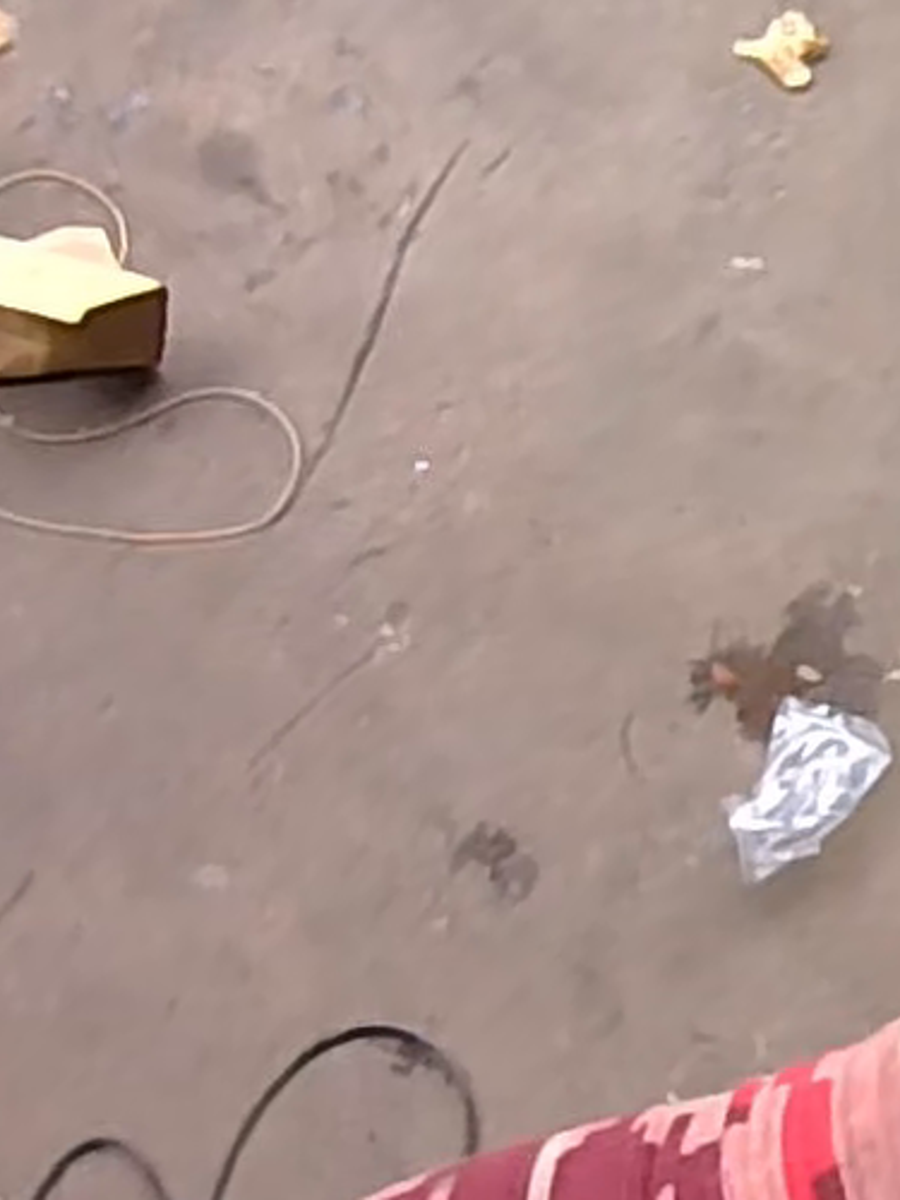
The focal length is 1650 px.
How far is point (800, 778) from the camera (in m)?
1.333
